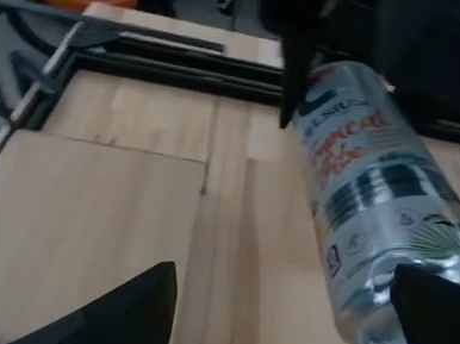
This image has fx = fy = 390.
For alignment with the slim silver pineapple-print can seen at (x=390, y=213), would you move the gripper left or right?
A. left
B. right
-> B.
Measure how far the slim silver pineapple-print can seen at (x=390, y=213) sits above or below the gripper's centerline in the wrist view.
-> 1.4 centimeters up
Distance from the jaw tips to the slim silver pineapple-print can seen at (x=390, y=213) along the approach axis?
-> 2.1 centimeters
